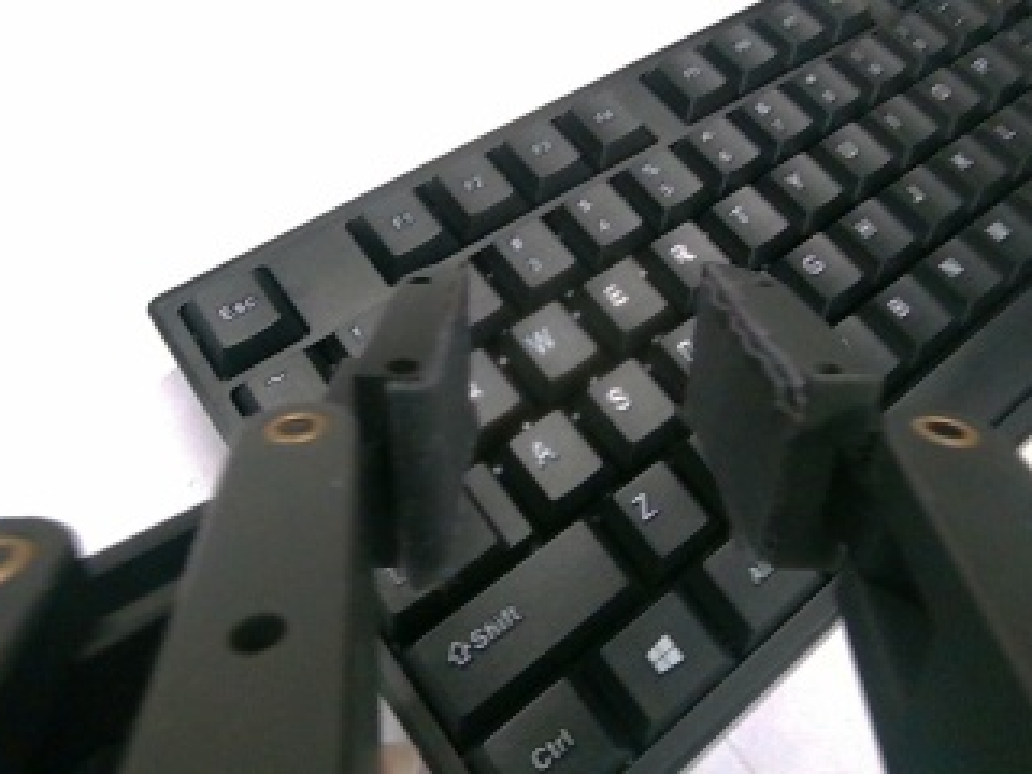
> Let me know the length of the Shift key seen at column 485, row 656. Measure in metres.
Somewhere around 0.037 m.
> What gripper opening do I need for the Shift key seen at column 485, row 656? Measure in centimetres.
1.6 cm, roughly.
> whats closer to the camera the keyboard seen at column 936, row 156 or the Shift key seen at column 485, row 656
The Shift key is closer to the camera.
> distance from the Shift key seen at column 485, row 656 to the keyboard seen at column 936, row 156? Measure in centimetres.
I'd say 16.0 cm.
